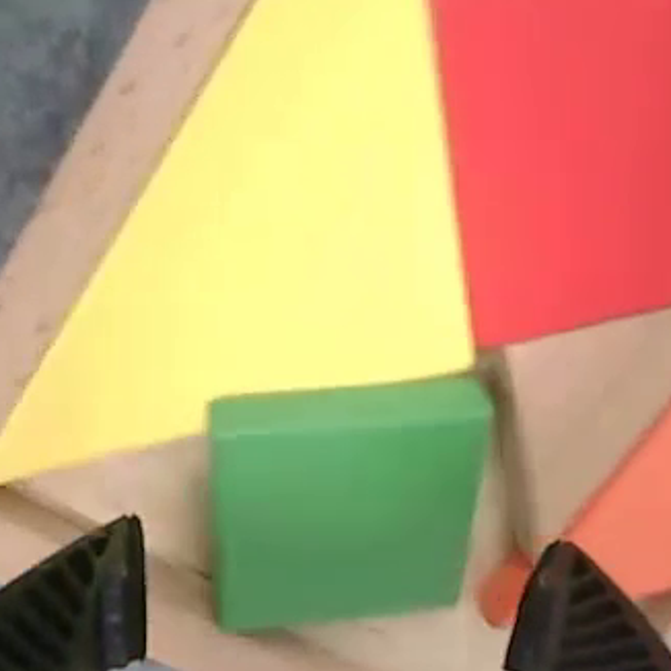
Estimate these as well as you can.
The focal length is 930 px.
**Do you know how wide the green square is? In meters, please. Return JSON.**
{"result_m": 0.036}

